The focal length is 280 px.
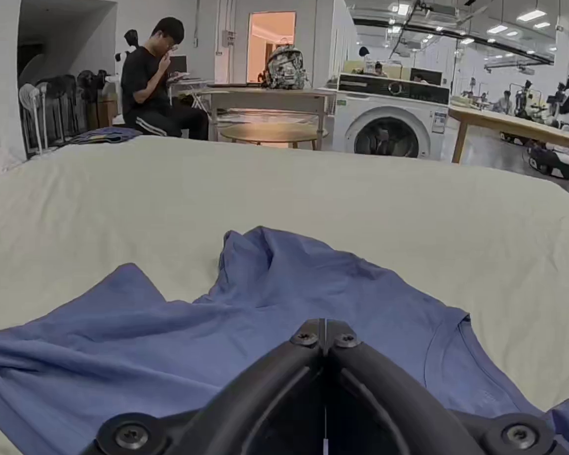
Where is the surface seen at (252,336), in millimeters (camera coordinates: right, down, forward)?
(-36, 116, 286)

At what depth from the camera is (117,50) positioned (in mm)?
3715

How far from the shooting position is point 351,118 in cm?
133.4

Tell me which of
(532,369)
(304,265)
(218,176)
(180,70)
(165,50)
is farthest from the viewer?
(180,70)

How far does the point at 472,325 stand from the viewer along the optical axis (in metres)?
0.27

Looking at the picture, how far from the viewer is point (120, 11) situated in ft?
11.26

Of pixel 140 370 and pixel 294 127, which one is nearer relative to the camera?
pixel 140 370

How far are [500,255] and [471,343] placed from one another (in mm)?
224

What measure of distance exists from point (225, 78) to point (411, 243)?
663.3 centimetres

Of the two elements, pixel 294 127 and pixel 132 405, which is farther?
pixel 294 127

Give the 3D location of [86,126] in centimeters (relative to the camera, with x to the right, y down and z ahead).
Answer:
(-356.2, -163.6, 397.3)

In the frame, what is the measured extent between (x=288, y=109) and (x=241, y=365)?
155.2cm

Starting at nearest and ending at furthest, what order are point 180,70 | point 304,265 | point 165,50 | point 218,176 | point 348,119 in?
point 304,265 < point 218,176 < point 348,119 < point 165,50 < point 180,70

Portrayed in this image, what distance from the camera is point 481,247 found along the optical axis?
402mm

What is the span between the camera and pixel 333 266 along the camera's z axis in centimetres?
37.4

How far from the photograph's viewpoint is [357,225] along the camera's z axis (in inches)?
19.02

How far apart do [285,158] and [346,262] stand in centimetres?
55.0

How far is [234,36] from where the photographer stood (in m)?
5.58

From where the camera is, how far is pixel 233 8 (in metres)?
5.15

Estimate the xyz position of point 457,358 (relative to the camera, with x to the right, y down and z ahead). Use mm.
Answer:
(172, 142, 234)

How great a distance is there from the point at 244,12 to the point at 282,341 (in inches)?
283.96

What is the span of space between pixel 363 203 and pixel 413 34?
8.21m

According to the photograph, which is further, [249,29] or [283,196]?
[249,29]
